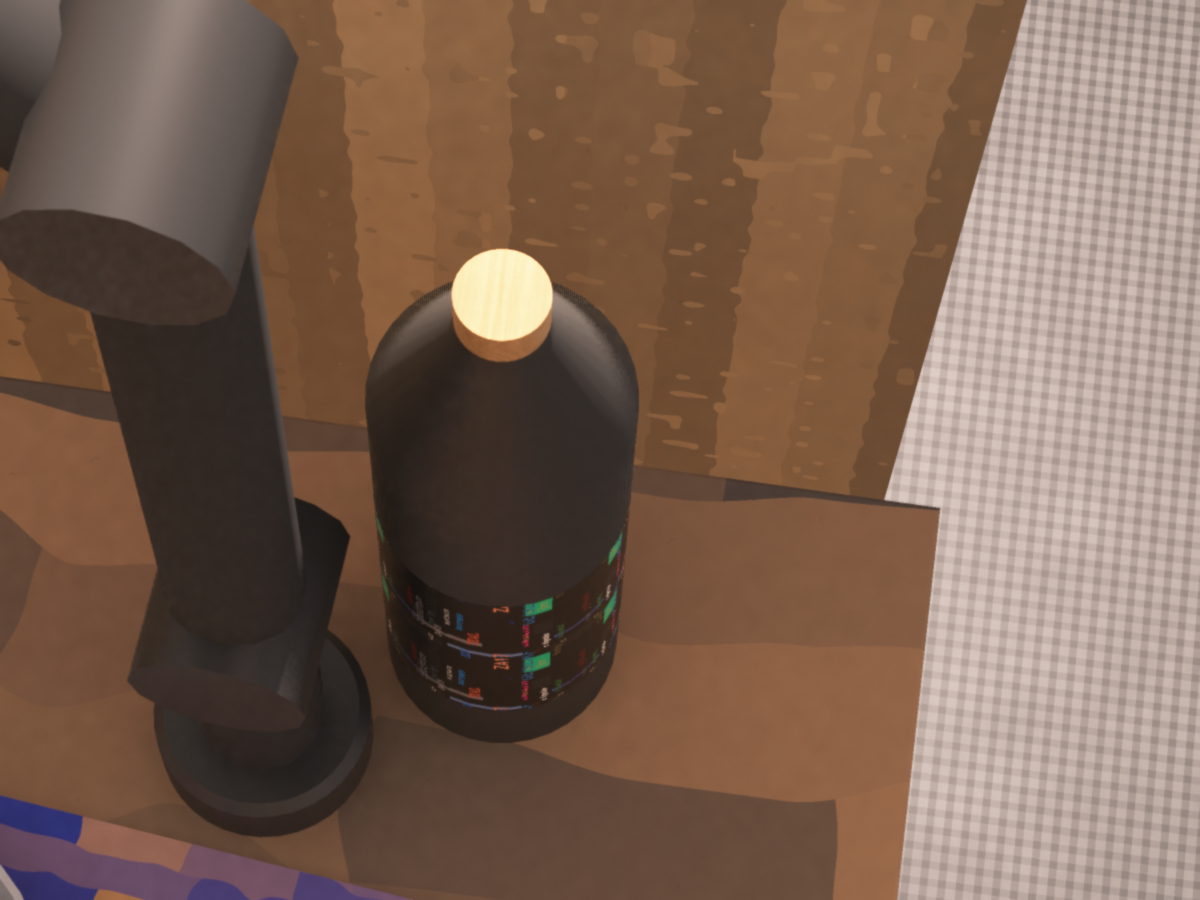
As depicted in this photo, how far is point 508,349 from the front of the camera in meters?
1.019

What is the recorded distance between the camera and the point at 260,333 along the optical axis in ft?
3.034

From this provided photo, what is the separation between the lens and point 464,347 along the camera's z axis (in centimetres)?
103.0

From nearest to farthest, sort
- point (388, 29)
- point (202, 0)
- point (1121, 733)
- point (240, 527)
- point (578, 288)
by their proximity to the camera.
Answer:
point (202, 0) < point (240, 527) < point (388, 29) < point (578, 288) < point (1121, 733)

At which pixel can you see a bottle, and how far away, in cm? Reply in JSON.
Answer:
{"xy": [502, 497], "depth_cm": 106.7}

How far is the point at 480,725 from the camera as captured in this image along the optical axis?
4.173 feet

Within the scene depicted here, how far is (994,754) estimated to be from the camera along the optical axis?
2.270 metres

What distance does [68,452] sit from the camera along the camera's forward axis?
1330mm

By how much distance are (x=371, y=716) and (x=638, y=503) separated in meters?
0.140

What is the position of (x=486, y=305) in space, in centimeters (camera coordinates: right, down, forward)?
(-3.4, -4.3, 101.7)

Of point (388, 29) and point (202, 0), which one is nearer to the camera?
point (202, 0)

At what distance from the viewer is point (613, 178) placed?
1.584 m

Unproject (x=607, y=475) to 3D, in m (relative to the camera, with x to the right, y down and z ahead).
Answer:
(0.002, 0.008, 1.081)

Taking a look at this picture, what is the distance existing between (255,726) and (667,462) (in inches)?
29.85

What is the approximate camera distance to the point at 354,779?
126.6 cm

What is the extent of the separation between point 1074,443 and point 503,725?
115.1cm

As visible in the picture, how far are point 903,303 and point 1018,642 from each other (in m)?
0.681

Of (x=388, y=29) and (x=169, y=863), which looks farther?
(x=388, y=29)
